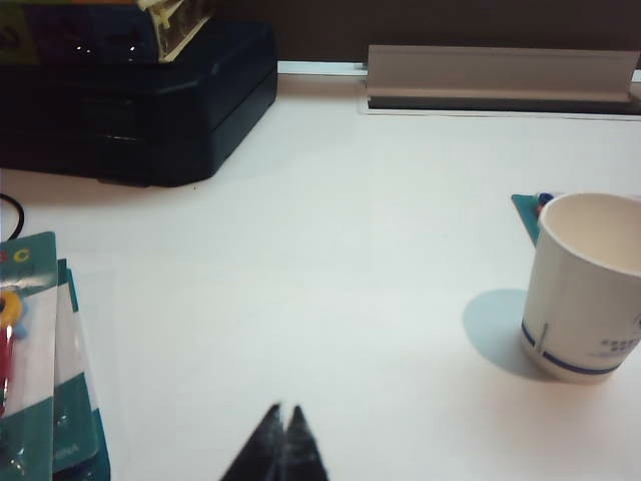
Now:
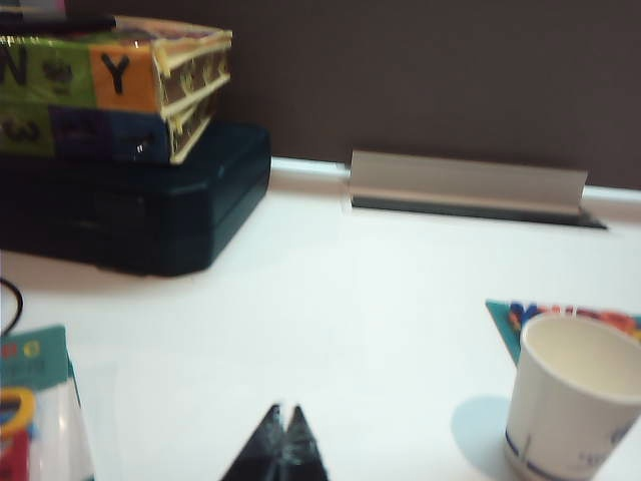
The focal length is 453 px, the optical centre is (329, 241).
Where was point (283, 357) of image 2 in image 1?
[287, 259]
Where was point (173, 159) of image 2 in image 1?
[163, 58]
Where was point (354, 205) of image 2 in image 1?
[370, 107]
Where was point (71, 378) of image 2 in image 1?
[66, 283]
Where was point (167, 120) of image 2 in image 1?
[149, 11]
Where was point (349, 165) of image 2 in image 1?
[366, 64]
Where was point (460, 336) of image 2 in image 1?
[479, 232]
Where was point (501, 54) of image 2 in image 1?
out of view
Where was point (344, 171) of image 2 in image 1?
[361, 71]
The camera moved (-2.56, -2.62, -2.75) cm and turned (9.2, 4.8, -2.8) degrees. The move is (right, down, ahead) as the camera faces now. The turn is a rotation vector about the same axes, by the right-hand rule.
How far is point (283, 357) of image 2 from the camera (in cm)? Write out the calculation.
Match in image 1: (287, 259)
Lens distortion: small
Corrected for the turn = (287, 259) rotated by (-9.2, -4.8, 2.8) degrees = (244, 331)
Parallax in x = 244 − 283 = -39 px
Pixels from centre = 244 − 329 = -85 px
Depth = (focal length × move right − pixels from centre × move ahead) / parallax = (453 × (-2.56) − (-85) × (-2.75)) / (-39) = (-1159.68 − 233.75) / (-39) = -1393.43 / (-39) = 35.7 cm
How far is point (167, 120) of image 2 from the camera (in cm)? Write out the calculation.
Match in image 1: (149, 11)
Lens distortion: small
Corrected for the turn = (149, 11) rotated by (-9.2, -4.8, 2.8) degrees = (127, 81)
Parallax in x = 127 − 167 = -40 px
Pixels from centre = 127 − 329 = -202 px
Depth = (focal length × move right − pixels from centre × move ahead) / parallax = (453 × (-2.56) − (-202) × (-2.75)) / (-40) = (-1159.68 − 555.5) / (-40) = -1715.18 / (-40) = 42.9 cm
